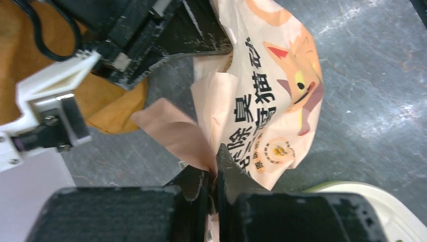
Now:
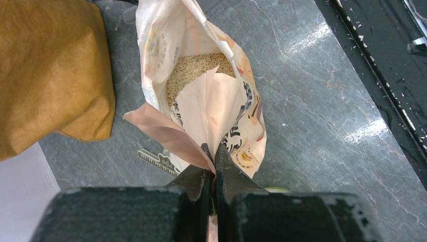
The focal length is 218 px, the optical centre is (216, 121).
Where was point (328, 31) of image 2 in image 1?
[408, 6]
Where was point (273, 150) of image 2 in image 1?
[335, 140]
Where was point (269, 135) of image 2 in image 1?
[331, 123]
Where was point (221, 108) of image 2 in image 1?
moved
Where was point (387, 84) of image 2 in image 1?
out of view
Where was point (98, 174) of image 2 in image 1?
[123, 170]
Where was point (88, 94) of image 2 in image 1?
hidden
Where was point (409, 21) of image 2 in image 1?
out of view
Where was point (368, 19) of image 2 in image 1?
out of view
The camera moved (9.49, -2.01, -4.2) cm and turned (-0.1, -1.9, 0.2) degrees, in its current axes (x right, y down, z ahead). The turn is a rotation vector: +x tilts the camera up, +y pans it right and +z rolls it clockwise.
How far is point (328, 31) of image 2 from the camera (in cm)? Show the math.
Match in image 1: (408, 6)
Lens distortion: small
With the camera's turn undone = (408, 6) rotated by (0.1, 1.9, -0.2) degrees = (421, 1)
Parallax in x = 421 − 328 = 93 px
Pixels from centre = 421 − 216 = 205 px
Depth = (focal length × move right − pixels from centre × move ahead) / parallax = (218 × 9.49 − 205 × (-4.2)) / 93 = (2068.82 − (-861)) / 93 = 2929.82 / 93 = 31.5 cm
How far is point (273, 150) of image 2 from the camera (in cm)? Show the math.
Match in image 1: (335, 140)
Lens distortion: small
With the camera's turn undone = (335, 140) rotated by (0.1, 1.9, -0.2) degrees = (345, 140)
Parallax in x = 345 − 273 = 72 px
Pixels from centre = 345 − 216 = 129 px
Depth = (focal length × move right − pixels from centre × move ahead) / parallax = (218 × 9.49 − 129 × (-4.2)) / 72 = (2068.82 − (-541.8)) / 72 = 2610.62 / 72 = 36.3 cm
